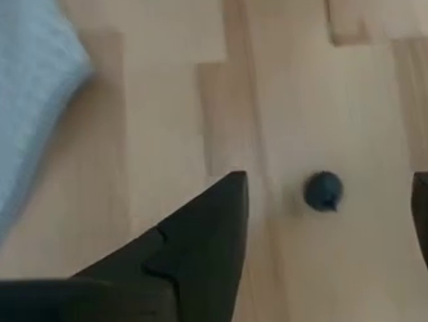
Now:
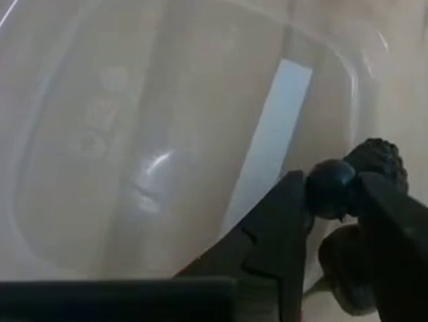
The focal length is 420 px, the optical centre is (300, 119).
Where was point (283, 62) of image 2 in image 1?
out of view
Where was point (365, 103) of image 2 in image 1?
out of view
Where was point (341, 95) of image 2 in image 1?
out of view
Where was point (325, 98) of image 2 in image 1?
out of view
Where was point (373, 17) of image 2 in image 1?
out of view
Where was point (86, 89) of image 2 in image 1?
out of view
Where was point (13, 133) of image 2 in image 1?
out of view
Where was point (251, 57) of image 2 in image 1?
out of view
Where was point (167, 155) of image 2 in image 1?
out of view
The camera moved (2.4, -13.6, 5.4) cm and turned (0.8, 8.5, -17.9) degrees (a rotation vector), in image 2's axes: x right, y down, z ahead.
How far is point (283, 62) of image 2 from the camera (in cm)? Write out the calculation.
Same point in image 1: out of view, so can't triangulate
Depth by eye ~ 15.2 cm
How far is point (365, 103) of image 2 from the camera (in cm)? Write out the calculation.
Same point in image 1: out of view, so can't triangulate
Depth by eye ~ 15.6 cm
